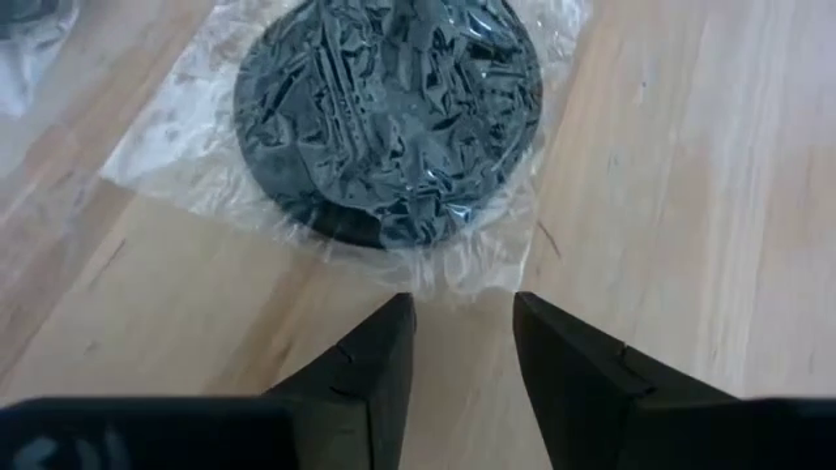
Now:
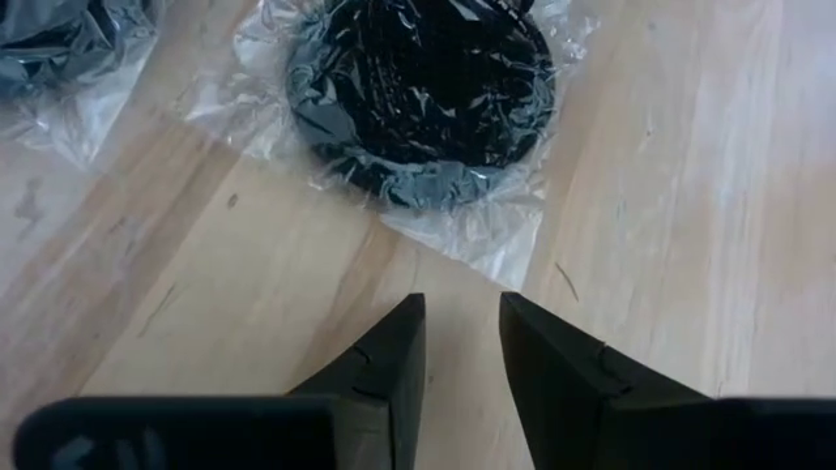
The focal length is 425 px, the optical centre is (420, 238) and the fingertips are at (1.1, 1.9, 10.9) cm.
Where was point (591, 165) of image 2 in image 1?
[579, 116]
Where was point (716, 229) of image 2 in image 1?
[717, 186]
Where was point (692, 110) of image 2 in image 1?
[695, 58]
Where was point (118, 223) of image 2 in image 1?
[65, 176]
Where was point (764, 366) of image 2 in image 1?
[764, 329]
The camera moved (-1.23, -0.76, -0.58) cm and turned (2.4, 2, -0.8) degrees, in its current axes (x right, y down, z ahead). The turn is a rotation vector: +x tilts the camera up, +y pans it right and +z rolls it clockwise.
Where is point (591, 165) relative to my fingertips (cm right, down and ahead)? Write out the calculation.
Same point in image 1: (579, 116)
Lens distortion: small
Corrected for the turn = (579, 116) rotated by (-2.4, -2, 0.8) degrees = (562, 138)
Disparity in x = 562 − 591 = -29 px
Pixels from centre = 562 − 420 = 142 px
Depth = (focal length × move right − pixels from centre × move ahead) ÷ disparity = (425 × (-1.23) − 142 × (-0.58)) ÷ (-29) = (-522.75 − (-82.36)) ÷ (-29) = -440.39 ÷ (-29) = 15.2 cm
Right of the camera = (x − centre x) × depth ÷ focal length = (591 − 420) × 15.2 ÷ 425 = 6.1 cm
Down from the camera = (y − centre y) × depth ÷ focal length = (165 − 238) × 15.2 ÷ 425 = -2.6 cm
Offset = (right, down, depth) − fingertips = (6.1, -2.6, 15.2) − (1.1, 1.9, 10.9) = (5.0, -4.5, 4.3) cm
Between the fingers? no
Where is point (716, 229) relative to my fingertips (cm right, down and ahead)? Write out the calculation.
Same point in image 1: (717, 186)
Lens distortion: small
Corrected for the turn = (717, 186) rotated by (-2.4, -2, 0.8) degrees = (695, 209)
Disparity in x = 695 − 716 = -21 px
Pixels from centre = 695 − 420 = 275 px
Depth = (focal length × move right − pixels from centre × move ahead) ÷ disparity = (425 × (-1.23) − 275 × (-0.58)) ÷ (-21) = (-522.75 − (-159.5)) ÷ (-21) = -363.25 ÷ (-21) = 17.3 cm
Right of the camera ≈ 12.2 cm
Down from the camera ≈ -0.4 cm
Offset = (right, down, depth) − fingertips = (12.2, -0.4, 17.3) − (1.1, 1.9, 10.9) = (11.1, -2.3, 6.4) cm
Between the fingers? no
